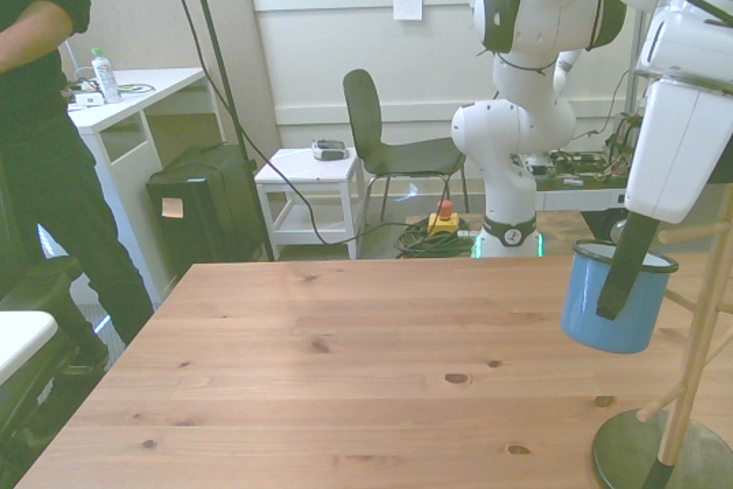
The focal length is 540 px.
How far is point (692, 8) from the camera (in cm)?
32.5
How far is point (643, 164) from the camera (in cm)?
30.8
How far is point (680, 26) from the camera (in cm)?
30.7
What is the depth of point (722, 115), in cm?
29.1
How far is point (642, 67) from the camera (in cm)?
35.8
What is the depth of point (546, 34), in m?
0.753
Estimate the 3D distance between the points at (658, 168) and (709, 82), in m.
0.053
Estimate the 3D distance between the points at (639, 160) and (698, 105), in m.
0.040
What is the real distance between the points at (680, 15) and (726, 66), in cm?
6.3
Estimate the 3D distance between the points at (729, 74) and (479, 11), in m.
0.557
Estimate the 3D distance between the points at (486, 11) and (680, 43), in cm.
52.3
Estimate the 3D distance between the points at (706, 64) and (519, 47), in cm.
54.6
